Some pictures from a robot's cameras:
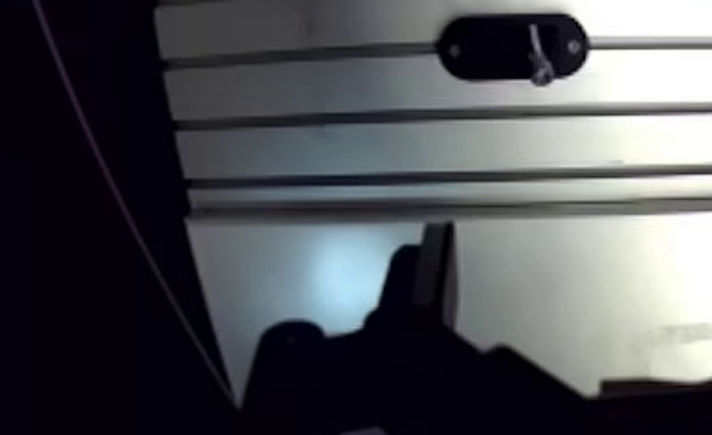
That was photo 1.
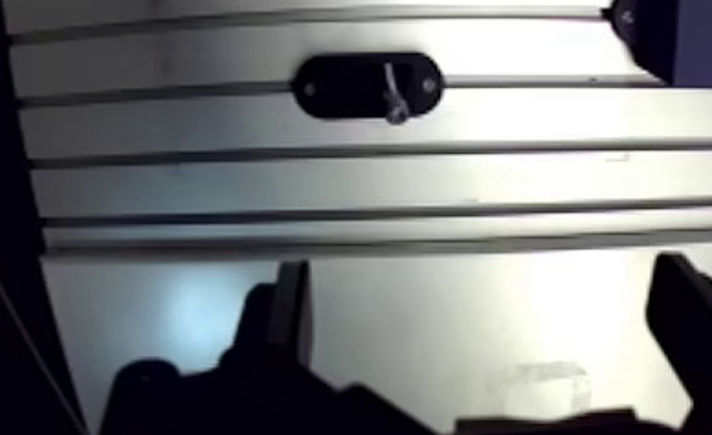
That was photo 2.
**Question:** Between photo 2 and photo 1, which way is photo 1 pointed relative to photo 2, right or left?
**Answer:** left

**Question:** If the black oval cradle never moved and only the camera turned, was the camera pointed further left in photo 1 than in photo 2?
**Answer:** yes

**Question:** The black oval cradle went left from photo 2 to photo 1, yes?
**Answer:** no

